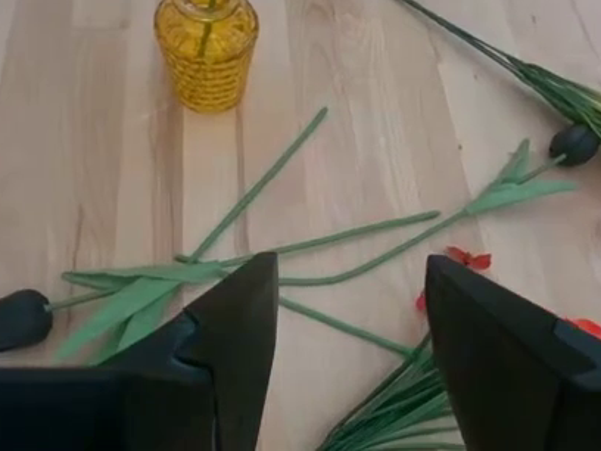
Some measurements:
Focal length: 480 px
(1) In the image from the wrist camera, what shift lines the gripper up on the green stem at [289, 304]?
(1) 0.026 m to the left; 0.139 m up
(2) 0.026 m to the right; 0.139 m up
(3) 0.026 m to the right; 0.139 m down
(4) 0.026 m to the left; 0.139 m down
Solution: (4)
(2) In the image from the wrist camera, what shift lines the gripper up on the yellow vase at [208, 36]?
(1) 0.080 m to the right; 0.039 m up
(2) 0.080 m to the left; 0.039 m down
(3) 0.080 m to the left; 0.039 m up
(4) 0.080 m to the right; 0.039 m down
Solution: (3)
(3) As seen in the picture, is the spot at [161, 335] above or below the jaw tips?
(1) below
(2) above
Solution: (1)
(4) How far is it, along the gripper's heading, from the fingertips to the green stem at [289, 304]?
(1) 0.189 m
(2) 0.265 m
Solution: (1)
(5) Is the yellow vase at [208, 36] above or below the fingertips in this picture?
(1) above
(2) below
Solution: (1)
